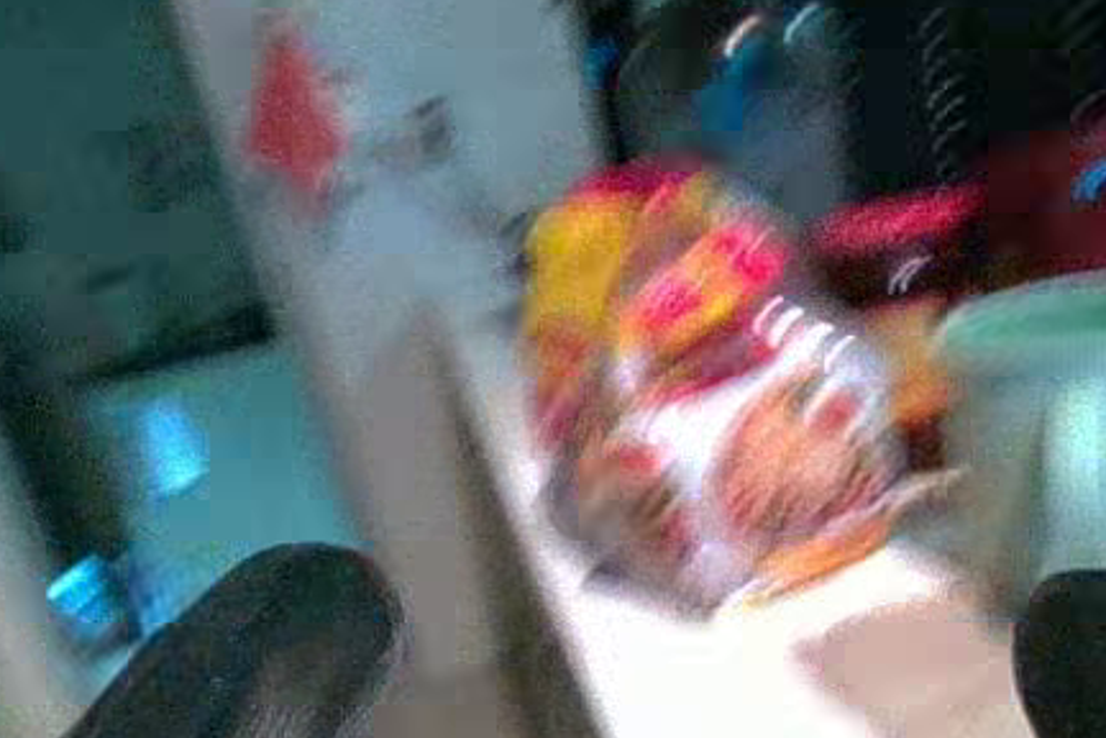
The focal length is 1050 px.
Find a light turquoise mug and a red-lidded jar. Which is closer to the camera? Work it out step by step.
Light turquoise mug: pixel (1094, 424), depth ≈ 26.8 cm
Red-lidded jar: pixel (894, 257), depth ≈ 40.2 cm
Depths: 26.8 < 40.2
Closer: light turquoise mug
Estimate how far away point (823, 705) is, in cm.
28.5
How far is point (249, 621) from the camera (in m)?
0.079
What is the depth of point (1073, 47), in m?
0.542
